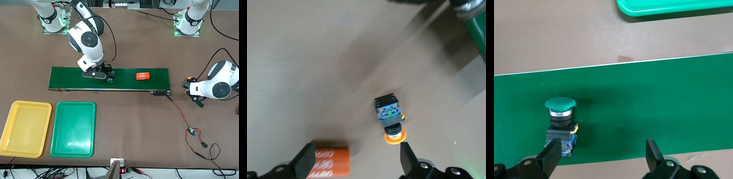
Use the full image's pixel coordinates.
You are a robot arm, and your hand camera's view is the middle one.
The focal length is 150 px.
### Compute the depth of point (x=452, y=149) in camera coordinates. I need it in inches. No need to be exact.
13 in

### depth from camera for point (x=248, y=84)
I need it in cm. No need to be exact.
19 cm

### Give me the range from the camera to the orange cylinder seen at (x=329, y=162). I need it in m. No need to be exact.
0.24 m

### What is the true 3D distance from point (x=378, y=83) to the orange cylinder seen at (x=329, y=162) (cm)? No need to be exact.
15 cm

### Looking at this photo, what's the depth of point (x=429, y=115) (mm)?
266 mm

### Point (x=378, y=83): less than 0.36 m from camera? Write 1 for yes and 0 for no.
1

